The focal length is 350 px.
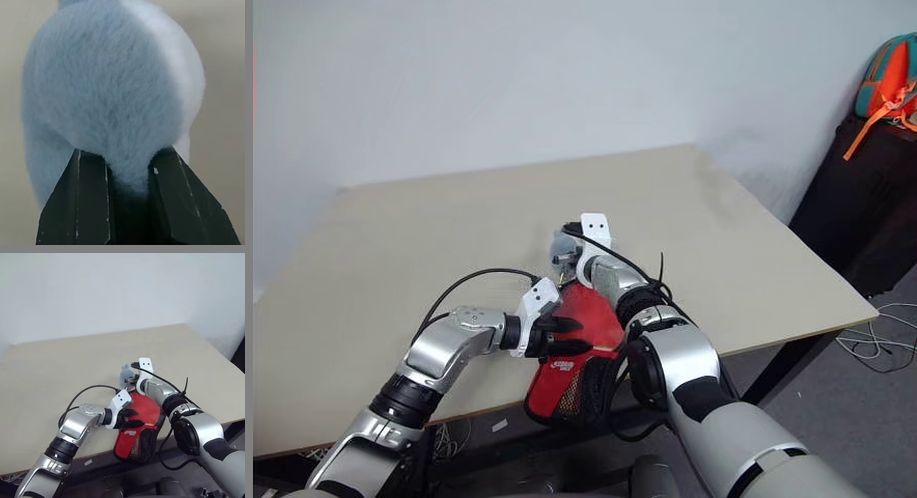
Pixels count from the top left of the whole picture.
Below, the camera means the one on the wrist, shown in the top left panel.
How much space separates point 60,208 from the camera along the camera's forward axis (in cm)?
6.5

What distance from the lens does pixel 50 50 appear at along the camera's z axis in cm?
8.0

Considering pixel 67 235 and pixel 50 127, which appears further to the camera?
pixel 50 127

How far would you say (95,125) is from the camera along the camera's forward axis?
0.075 m

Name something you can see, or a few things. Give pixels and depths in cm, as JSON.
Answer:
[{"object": "grey-blue plush charm", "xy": [106, 99], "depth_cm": 7.4}]

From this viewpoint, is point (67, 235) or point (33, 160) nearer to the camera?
point (67, 235)

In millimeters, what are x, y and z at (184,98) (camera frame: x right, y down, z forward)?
(13, -5, 77)

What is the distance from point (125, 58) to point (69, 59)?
1.3cm

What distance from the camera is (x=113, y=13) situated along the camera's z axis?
0.078 m

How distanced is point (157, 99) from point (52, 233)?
34 mm

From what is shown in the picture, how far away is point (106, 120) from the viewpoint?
75 millimetres

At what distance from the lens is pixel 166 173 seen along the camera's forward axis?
0.235ft

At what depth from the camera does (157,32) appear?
78mm

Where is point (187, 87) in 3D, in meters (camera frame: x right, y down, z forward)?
(0.014, -0.008, 0.078)

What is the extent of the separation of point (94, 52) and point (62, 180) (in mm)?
28

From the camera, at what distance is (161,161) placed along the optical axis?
0.074 meters
